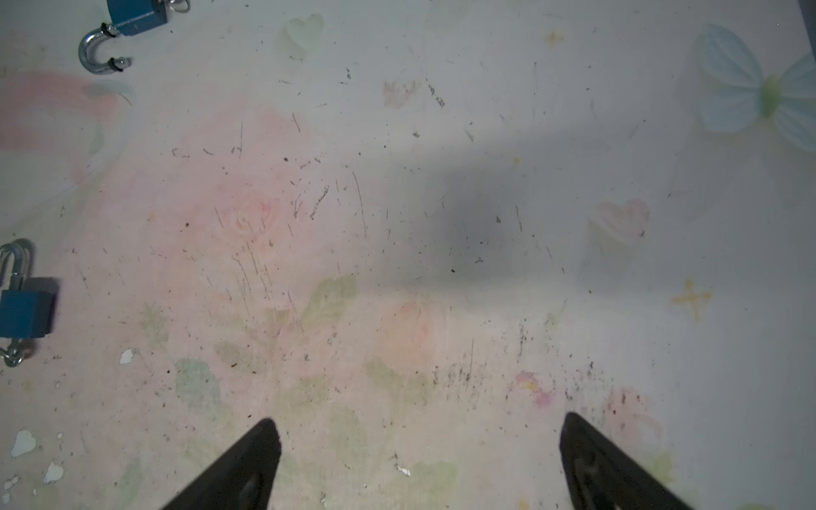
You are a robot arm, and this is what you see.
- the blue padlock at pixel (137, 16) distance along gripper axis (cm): 25.7
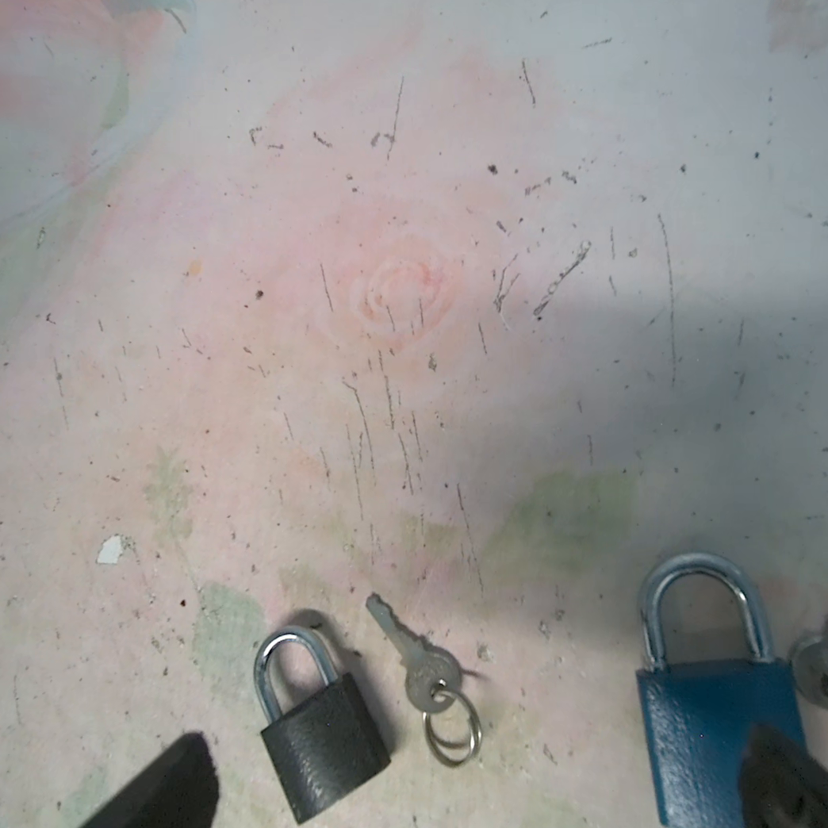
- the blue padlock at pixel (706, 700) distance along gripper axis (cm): 3.2
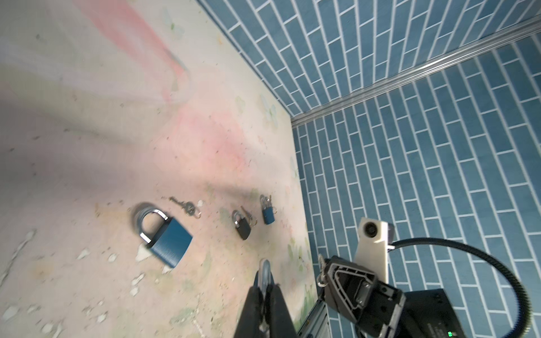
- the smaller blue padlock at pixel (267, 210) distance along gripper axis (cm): 33.0
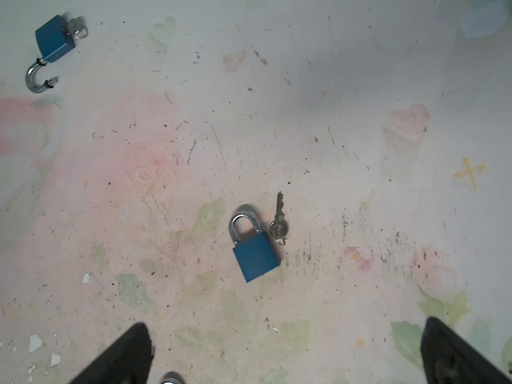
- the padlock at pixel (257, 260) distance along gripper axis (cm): 14.4
